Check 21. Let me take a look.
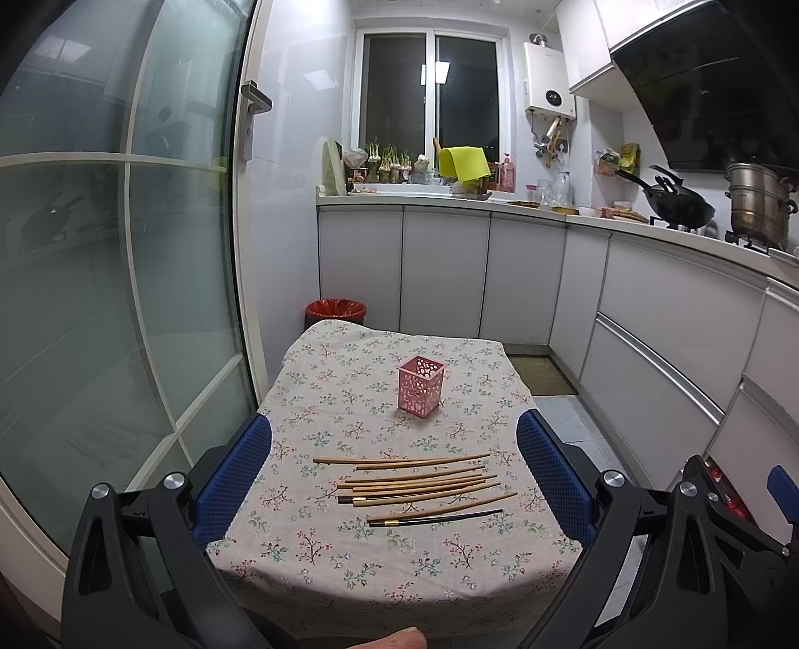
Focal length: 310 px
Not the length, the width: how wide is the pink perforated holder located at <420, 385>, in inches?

Approximately 3.7 inches

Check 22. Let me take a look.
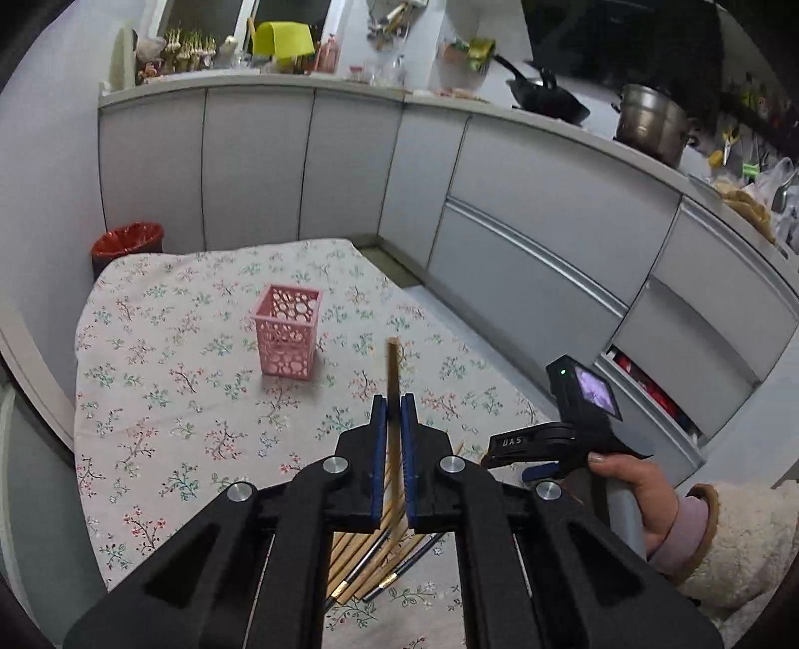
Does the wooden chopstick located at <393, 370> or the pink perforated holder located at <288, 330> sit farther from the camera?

The pink perforated holder

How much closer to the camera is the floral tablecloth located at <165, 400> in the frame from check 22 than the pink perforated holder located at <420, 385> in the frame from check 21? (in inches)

11.5 inches

